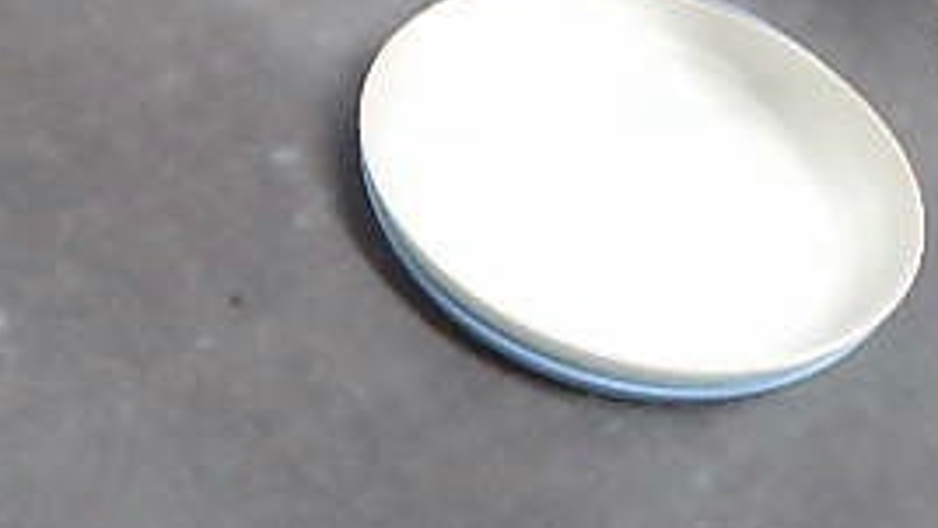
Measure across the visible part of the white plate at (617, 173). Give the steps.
Physical span ≈ 20.1 cm
Opposite edges: (369, 185), (915, 185)
Span in pixels = 915 - 369 = 546 px
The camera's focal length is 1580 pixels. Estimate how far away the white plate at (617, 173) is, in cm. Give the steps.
Depth = focal length · physical span / span in pixels = 1580 · 20.1 / 546 = 58.2 cm
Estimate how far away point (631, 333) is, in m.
0.536
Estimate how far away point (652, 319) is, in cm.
54.0
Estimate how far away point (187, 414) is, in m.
0.504
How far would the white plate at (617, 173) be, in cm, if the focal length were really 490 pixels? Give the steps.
Depth = focal length · physical span / span in pixels = 490 · 20.1 / 546 = 18.0 cm
